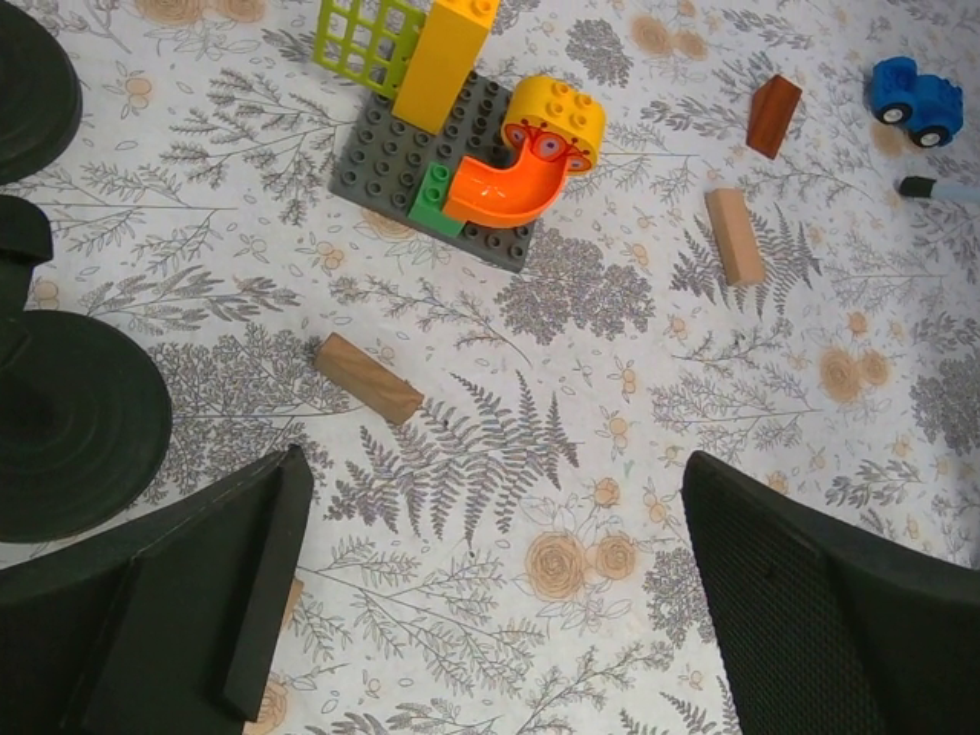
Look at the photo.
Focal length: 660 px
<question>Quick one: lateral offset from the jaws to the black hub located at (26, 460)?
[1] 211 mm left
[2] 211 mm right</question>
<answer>[1] 211 mm left</answer>
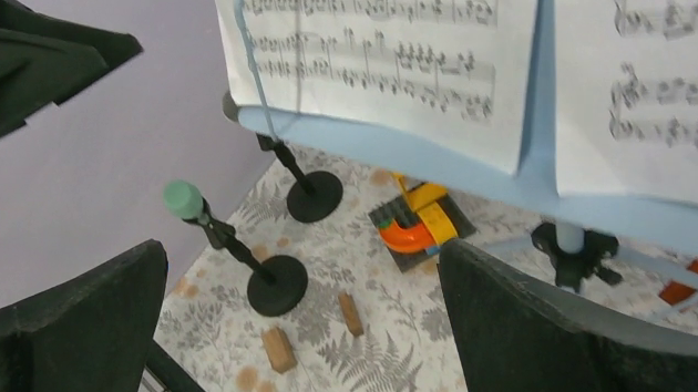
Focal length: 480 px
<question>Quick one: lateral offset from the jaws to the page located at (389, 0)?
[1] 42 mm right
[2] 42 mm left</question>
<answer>[1] 42 mm right</answer>
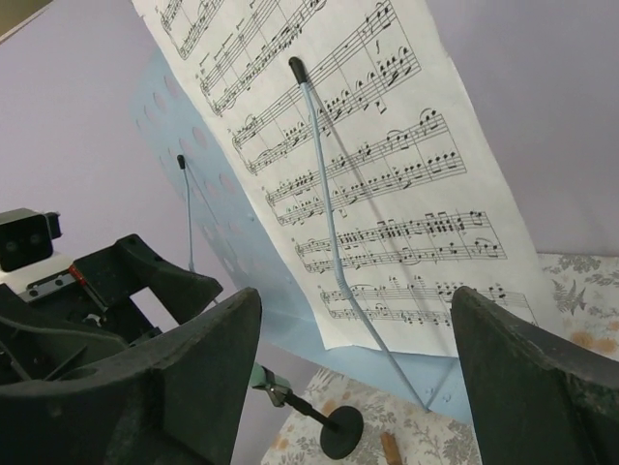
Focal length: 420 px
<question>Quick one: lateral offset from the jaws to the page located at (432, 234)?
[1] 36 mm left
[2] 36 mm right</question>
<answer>[2] 36 mm right</answer>
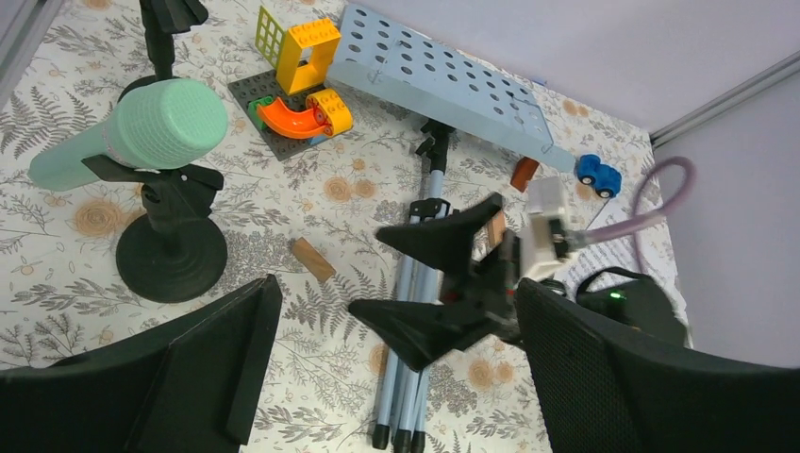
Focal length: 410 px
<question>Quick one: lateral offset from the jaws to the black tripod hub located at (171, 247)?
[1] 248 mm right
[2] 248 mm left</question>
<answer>[2] 248 mm left</answer>
